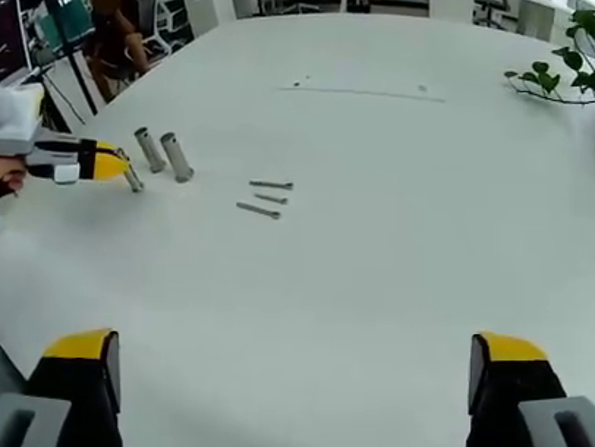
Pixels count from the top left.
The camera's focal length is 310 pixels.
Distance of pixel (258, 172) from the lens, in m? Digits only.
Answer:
0.37
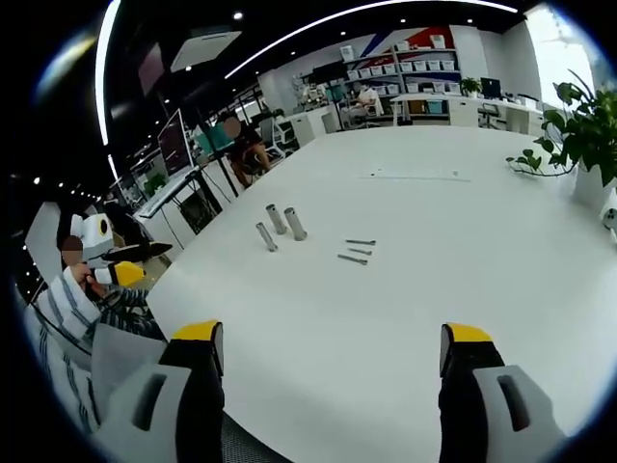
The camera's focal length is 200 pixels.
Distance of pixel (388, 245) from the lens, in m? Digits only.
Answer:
0.32
